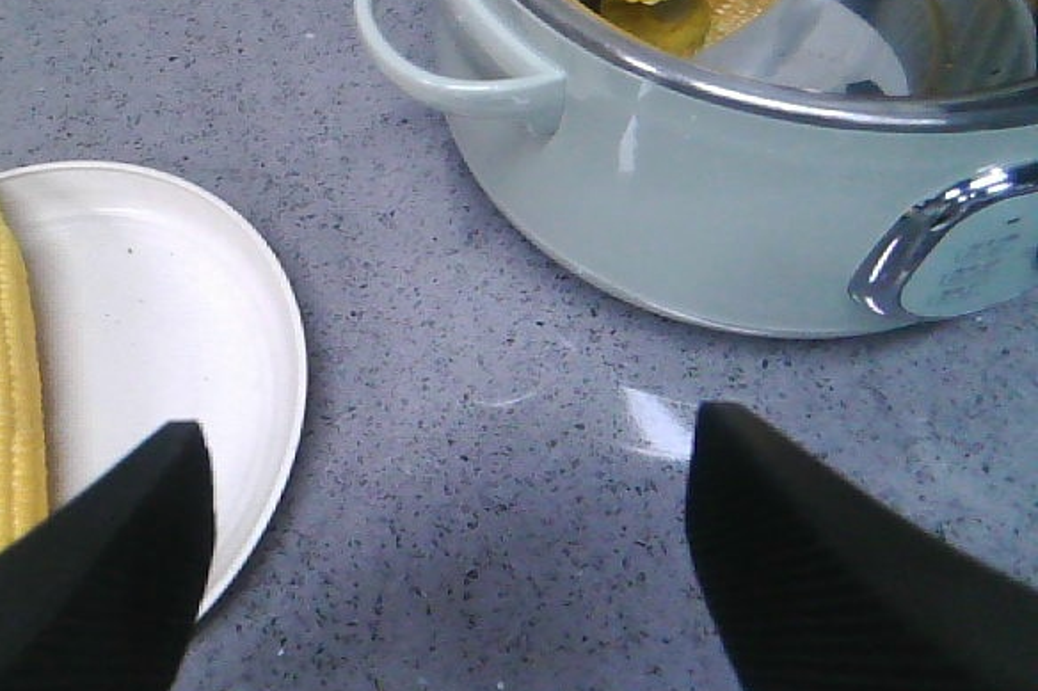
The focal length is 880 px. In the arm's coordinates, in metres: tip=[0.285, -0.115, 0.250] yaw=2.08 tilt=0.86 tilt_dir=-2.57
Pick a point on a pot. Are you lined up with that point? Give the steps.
Pot: pixel (818, 171)
Spot straight below the gripper: (475, 607)
Gap right in the picture ≈ 0.087 m
Gap up in the picture ≈ 0.089 m
Picture right, in the arm's axes = (cos(yaw), sin(yaw)) = (cos(2.08), sin(2.08)) = (-0.487, 0.873)
Picture up, in the arm's axes = (-sin(yaw), cos(yaw)) = (-0.873, -0.487)
Move = gap right × picture right + gap up × picture up = 0.087 × (-0.487, 0.873) + 0.089 × (-0.873, -0.487) = (-0.120, 0.033) m
New position = tip + move = (0.285, -0.115) + (-0.120, 0.033) = (0.165, -0.082) m
Distance to move = √((-0.120)² + 0.033²) = 0.124 m
Lined up (within 0.02 m)? 0.124 ≥ 0.02, so no
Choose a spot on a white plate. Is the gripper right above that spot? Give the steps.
White plate: pixel (167, 313)
Spot straight below the gripper: (475, 607)
Gap right in the picture ≈ -0.114 m
Gap up in the picture ≈ 0.103 m
Picture right, in the arm's axes = (cos(yaw), sin(yaw)) = (cos(2.08), sin(2.08)) = (-0.487, 0.873)
Picture up, in the arm's axes = (-sin(yaw), cos(yaw)) = (-0.873, -0.487)
Move = gap right × picture right + gap up × picture up = -0.114 × (-0.487, 0.873) + 0.103 × (-0.873, -0.487) = (-0.034, -0.150) m
New position = tip + move = (0.285, -0.115) + (-0.034, -0.150) = (0.251, -0.265) m
Distance to move = √((-0.034)² + (-0.150)²) = 0.154 m
Lined up (within 0.02 m)? 0.154 ≥ 0.02, so no
